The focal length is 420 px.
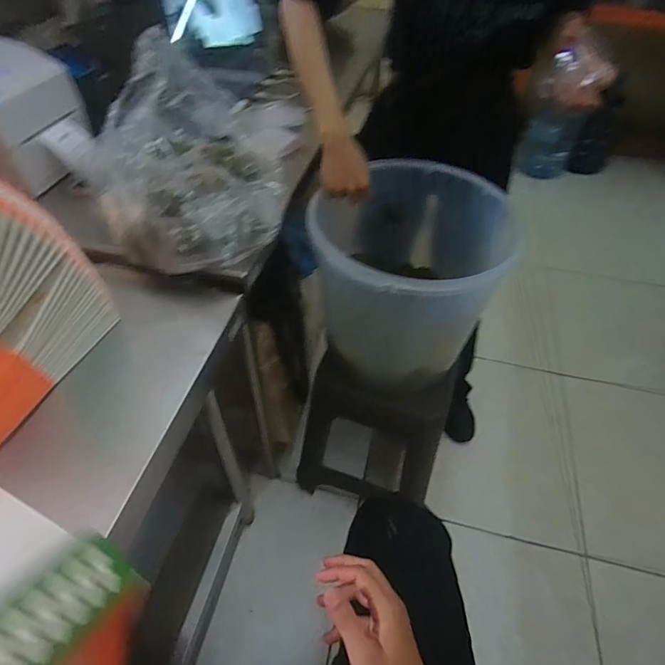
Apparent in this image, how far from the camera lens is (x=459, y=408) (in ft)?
4.260

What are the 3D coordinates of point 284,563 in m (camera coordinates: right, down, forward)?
(-0.123, 0.592, 1.079)

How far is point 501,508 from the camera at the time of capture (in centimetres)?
125.4

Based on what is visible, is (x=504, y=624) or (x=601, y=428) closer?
(x=504, y=624)

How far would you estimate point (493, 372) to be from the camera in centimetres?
129.3

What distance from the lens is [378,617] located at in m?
0.408

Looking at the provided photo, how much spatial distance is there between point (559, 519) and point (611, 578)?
0.176 meters

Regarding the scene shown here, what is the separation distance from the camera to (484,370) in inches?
51.32

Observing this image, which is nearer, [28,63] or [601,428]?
[28,63]

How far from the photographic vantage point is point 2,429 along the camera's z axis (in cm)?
42.1

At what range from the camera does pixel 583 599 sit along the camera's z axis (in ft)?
3.257

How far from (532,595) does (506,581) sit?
6.1 cm

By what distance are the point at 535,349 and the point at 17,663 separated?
173.8cm

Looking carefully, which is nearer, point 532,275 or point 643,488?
point 643,488

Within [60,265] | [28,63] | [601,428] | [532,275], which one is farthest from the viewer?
[532,275]

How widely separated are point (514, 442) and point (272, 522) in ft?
2.453

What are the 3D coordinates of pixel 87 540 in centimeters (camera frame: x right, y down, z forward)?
(-11.1, 9.4, 19.1)

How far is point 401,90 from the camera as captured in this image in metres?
0.790

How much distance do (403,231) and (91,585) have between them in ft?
2.632

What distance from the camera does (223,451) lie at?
816 millimetres

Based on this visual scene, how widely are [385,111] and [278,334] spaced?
499 mm

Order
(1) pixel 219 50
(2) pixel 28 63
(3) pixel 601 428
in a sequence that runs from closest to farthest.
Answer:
(2) pixel 28 63 < (1) pixel 219 50 < (3) pixel 601 428

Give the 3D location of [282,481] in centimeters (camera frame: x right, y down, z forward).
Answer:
(-14.4, 42.7, 120.6)
